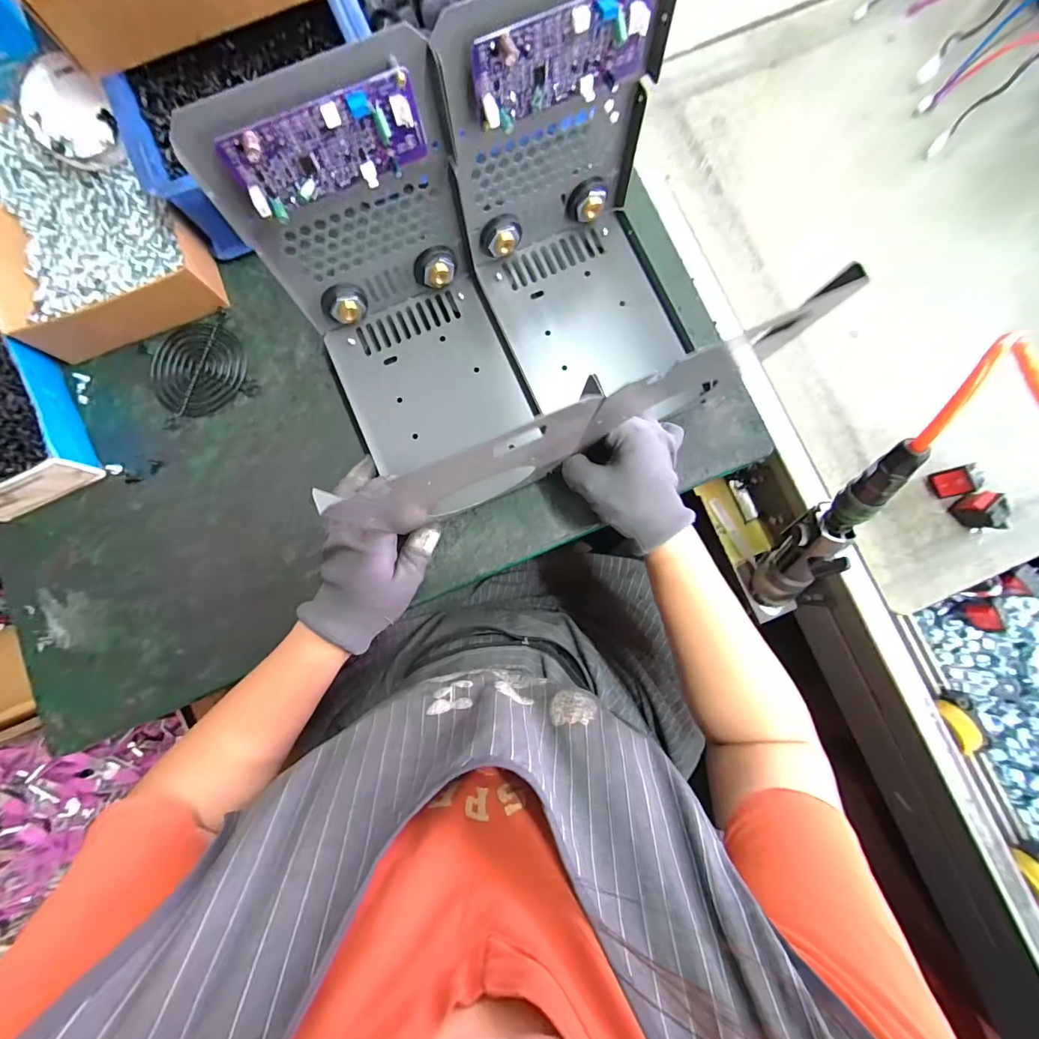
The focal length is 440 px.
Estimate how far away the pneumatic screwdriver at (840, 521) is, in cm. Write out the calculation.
Opposite edges: (749, 593), (929, 456)
Actual size parallel to the image plane ≈ 19.0 cm
Size in the image = sqrt((929 - 749)^2 + (593 - 456)^2) = 226 px
Distance from the camera = focal length * actual size / size in the image = 440 * 19.0 / 226 = 37.0 cm
